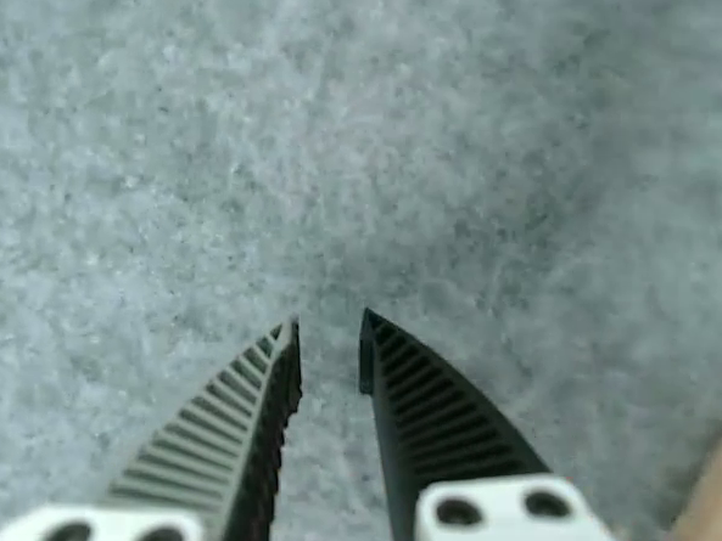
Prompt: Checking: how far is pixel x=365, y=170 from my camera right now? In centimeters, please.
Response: 13.4 cm

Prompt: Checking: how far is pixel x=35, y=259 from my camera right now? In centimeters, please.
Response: 13.4 cm

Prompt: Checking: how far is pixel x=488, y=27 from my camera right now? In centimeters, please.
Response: 13.1 cm

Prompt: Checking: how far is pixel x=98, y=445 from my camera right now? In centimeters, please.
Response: 14.1 cm

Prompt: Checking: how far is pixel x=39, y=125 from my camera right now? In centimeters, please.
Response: 12.9 cm

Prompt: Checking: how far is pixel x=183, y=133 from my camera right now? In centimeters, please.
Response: 13.1 cm

